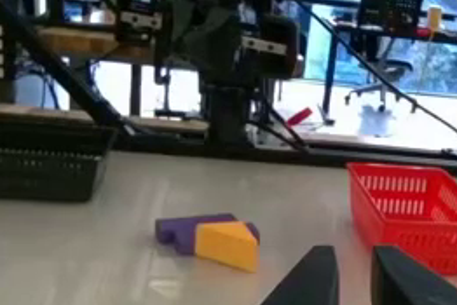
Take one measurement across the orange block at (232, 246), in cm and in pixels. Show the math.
Actual size ≈ 5.4 cm
Edges: (196, 246), (257, 246)
Size in pixels = 257 − 196 = 61 px
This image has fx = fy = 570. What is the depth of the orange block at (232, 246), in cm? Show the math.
Depth = focal length × actual size ÷ size in pixels = 570 × 5.4 ÷ 61 = 50.5 cm
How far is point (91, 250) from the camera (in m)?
0.480
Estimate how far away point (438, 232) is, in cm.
48.6
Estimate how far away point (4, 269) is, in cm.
43.4
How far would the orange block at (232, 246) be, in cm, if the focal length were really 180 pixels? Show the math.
Depth = focal length × actual size ÷ size in pixels = 180 × 5.4 ÷ 61 = 15.9 cm
